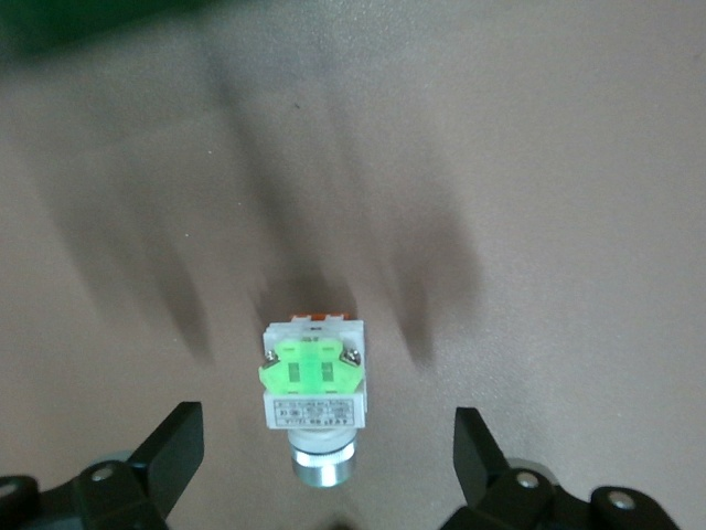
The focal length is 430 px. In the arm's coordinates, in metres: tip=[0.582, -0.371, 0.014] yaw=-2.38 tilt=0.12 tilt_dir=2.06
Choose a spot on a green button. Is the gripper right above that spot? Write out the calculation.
Green button: pixel (312, 388)
Going straight down, the gripper lands at: (329, 431)
Offset right in the image ≈ -0.005 m
Offset up in the image ≈ 0.022 m
Image right, in the arm's axes = (cos(yaw), sin(yaw)) = (cos(-2.38), sin(-2.38)) = (-0.724, -0.690)
Image up, in the arm's axes = (-sin(yaw), cos(yaw)) = (0.690, -0.724)
Move = offset right × image right + offset up × image up = -0.005 × (-0.724, -0.690) + 0.022 × (0.690, -0.724) = (0.019, -0.012) m
Goal = tip + move = (0.582, -0.371) + (0.019, -0.012) = (0.601, -0.383) m
Length of the move = √(0.019² + (-0.012)²) = 0.022 m
Lined up (within 0.02 m)? 0.022 ≥ 0.02, so no
